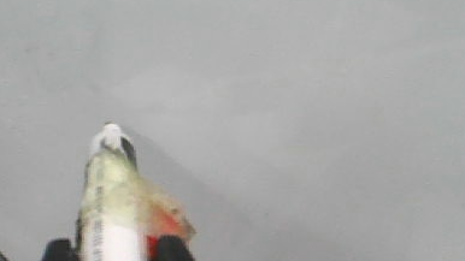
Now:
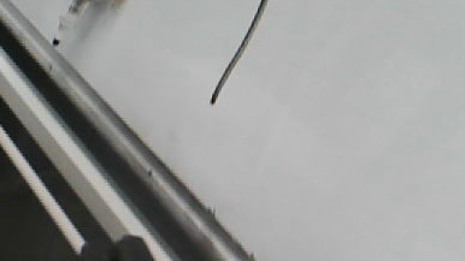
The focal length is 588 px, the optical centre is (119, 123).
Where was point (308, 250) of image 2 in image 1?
out of view
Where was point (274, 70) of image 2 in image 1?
hidden
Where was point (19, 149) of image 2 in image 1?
out of view
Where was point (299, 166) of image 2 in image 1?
out of view
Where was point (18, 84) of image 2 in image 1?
out of view
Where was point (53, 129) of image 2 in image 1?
out of view
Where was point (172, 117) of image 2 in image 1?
out of view
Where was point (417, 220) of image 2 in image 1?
out of view
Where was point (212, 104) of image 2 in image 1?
out of view
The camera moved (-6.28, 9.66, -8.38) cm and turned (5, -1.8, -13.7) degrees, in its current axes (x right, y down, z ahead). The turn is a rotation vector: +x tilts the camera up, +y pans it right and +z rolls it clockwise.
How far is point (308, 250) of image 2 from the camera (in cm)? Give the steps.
Match in image 1: out of view, so can't triangulate
Estimated depth ≈ 28.9 cm
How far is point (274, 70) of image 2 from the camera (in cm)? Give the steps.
Match in image 1: hidden, so can't triangulate
Estimated depth ≈ 29.5 cm
